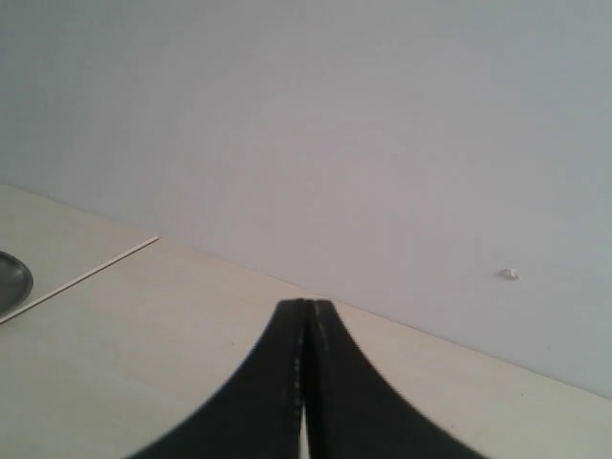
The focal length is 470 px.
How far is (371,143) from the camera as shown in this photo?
23.19 inches

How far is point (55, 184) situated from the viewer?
0.734 metres

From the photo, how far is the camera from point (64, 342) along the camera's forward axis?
450 mm

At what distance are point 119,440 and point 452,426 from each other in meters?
0.319

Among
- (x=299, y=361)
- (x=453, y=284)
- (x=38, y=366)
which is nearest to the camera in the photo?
(x=299, y=361)

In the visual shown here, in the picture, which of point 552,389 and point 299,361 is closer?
point 299,361

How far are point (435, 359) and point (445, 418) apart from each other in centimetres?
11.4

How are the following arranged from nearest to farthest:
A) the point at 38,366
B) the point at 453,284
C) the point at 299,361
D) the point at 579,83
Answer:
the point at 299,361 < the point at 38,366 < the point at 579,83 < the point at 453,284

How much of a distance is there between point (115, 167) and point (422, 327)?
0.498 meters

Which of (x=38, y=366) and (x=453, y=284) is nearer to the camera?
(x=38, y=366)

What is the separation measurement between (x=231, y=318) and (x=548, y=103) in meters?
0.435

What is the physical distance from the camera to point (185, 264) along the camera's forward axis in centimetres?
66.5

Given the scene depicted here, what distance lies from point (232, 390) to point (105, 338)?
0.446m

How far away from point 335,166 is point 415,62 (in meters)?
0.159

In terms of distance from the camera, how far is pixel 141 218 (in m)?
0.716

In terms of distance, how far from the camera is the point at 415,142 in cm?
57.5

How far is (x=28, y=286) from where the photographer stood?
497 mm

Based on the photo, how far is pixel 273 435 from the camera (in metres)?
0.063

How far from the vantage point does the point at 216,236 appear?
0.693 m

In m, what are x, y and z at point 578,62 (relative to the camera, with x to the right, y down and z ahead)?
(0.290, -0.154, 0.505)

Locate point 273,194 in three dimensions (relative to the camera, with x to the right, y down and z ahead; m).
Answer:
(-0.043, -0.018, 0.647)

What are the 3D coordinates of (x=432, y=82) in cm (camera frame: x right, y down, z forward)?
(14.9, -14.5, 54.7)
